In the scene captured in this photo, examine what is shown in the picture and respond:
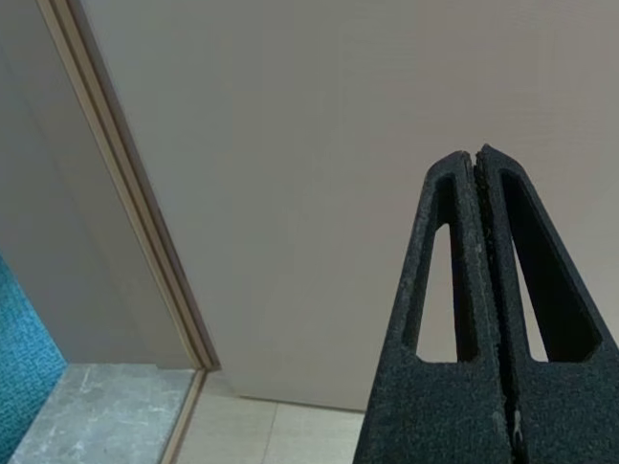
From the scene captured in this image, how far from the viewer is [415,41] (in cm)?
56.5

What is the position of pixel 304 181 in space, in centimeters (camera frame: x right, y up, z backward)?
(-0.1, 5.7, -71.7)

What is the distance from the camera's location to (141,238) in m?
0.895

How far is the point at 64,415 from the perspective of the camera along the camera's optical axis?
1.077m

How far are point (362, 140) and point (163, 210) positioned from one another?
11.68 inches

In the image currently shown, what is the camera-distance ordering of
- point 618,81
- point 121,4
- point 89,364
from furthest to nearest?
point 89,364, point 121,4, point 618,81

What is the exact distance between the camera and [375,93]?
61.4 centimetres

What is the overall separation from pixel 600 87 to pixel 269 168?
1.201 feet

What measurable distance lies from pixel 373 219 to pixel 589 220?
0.789 ft

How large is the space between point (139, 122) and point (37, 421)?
0.586 metres

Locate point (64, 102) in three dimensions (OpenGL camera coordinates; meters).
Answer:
(-0.281, 0.153, -0.788)

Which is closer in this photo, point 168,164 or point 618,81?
point 618,81

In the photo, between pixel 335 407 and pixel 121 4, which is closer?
pixel 121 4

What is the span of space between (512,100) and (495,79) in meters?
0.027

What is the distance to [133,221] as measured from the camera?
0.877 meters

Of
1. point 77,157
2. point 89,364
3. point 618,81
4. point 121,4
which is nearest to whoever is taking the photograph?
point 618,81

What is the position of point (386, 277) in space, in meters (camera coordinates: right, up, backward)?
(0.099, -0.056, -0.769)

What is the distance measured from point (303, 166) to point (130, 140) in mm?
218

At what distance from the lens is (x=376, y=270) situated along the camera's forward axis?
0.772m

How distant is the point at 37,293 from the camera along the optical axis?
106.0 cm

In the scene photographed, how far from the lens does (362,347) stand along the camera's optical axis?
875 millimetres

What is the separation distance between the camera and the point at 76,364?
1157mm

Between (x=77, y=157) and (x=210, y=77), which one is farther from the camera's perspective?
(x=77, y=157)
